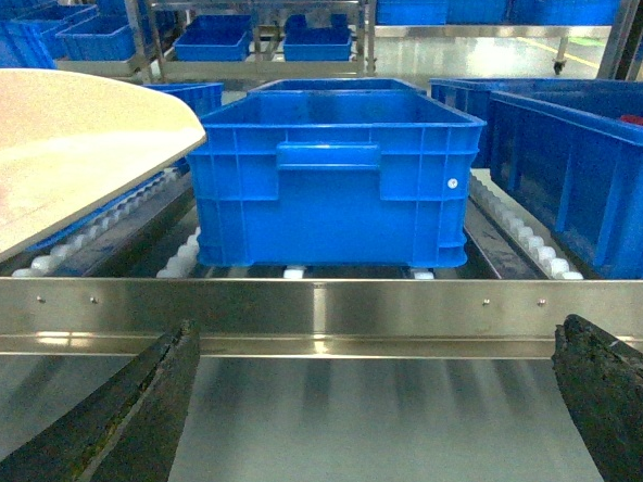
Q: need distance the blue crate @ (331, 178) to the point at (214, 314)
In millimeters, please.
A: About 185 millimeters
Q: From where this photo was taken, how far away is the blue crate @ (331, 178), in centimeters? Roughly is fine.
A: About 47 centimeters
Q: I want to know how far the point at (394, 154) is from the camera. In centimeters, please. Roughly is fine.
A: About 45 centimeters
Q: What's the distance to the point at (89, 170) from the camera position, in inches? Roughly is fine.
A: About 13 inches
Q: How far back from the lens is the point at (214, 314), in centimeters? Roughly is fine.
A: About 44 centimeters
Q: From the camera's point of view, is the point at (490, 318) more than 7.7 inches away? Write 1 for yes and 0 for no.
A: 1
